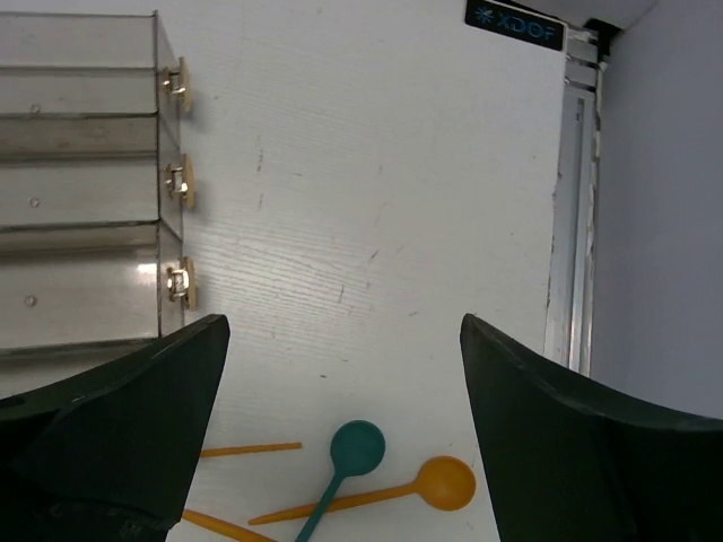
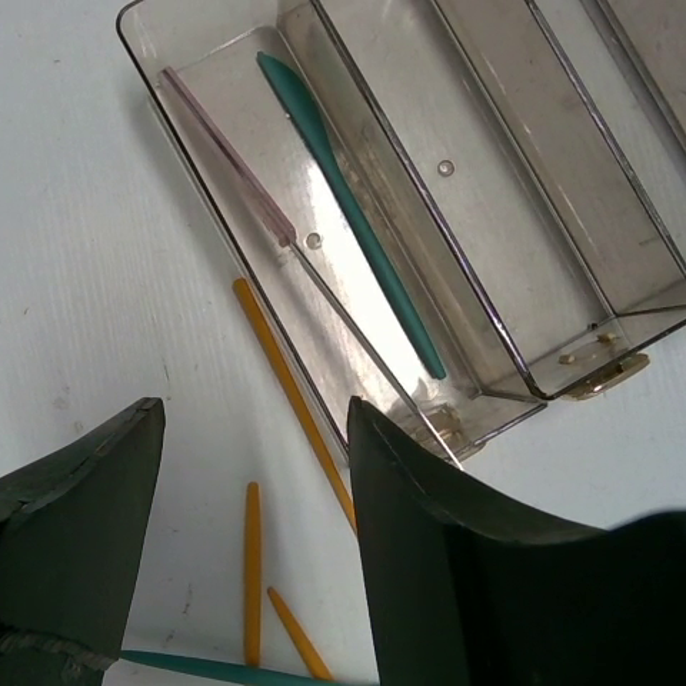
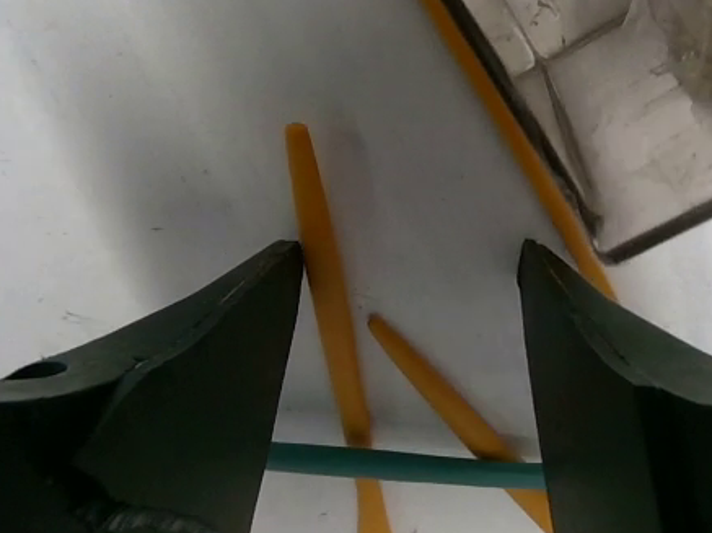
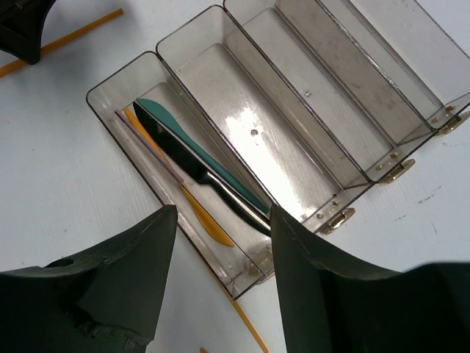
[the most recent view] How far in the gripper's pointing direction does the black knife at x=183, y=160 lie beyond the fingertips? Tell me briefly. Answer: Roughly 12.9 centimeters.
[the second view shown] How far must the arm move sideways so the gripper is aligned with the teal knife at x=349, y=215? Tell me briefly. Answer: Looks like 4.1 centimeters to the right.
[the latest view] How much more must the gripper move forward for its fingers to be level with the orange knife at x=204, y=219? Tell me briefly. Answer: 7.9 centimeters from the fingertips.
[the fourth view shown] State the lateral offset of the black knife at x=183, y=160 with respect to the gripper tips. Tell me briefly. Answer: Close to 4.9 centimeters to the left.
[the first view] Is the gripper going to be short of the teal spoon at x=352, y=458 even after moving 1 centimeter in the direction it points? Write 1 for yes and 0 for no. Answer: 1
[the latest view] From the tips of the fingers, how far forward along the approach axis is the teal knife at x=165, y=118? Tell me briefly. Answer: 17.0 centimeters more.
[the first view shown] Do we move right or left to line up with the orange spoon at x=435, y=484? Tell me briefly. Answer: My answer: right.
